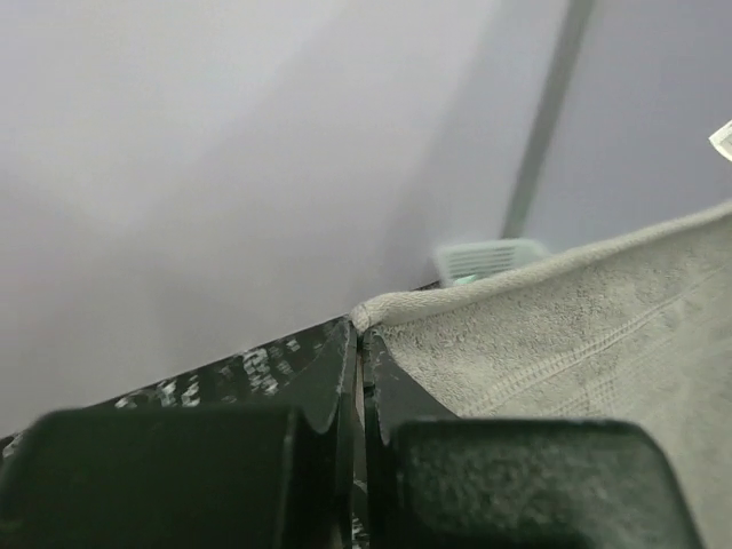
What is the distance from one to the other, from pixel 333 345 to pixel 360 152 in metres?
0.660

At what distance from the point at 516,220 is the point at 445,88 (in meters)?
0.413

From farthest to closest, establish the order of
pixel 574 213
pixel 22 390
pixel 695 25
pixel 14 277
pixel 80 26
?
pixel 574 213 → pixel 22 390 → pixel 695 25 → pixel 14 277 → pixel 80 26

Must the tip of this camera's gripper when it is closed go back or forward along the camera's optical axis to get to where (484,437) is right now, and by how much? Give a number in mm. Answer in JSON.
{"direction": "back", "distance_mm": 117}

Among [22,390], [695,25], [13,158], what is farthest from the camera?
[22,390]

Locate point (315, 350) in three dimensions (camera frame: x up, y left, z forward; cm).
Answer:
(-14.3, 10.5, 88.8)

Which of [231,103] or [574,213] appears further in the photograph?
[574,213]

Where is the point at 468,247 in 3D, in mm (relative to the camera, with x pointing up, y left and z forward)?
(70, -226, 1002)

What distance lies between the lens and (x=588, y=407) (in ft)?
0.624

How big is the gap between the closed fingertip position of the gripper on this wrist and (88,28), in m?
0.519

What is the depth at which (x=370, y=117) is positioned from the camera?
0.708 m

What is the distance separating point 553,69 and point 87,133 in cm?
78.3

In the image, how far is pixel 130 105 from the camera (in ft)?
1.738

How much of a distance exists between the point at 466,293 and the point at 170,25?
52.4 centimetres

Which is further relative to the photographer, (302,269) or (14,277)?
(302,269)

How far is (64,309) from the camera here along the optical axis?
644 mm

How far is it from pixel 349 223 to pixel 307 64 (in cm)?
29.5

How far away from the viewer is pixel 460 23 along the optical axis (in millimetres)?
687

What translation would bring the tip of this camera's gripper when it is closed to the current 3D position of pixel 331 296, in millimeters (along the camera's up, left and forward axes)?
(-18, 74, 776)

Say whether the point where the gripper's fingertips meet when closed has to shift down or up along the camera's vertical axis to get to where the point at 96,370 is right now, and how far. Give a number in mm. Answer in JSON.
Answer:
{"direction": "down", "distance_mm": 133}

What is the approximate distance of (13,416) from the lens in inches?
28.04

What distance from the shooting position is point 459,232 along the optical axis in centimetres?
101.2

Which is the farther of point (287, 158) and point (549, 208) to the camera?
point (549, 208)

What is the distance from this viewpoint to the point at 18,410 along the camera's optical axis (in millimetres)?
711

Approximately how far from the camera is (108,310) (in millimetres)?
681

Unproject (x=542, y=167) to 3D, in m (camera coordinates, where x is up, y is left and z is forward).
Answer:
(0.236, -0.372, 0.943)
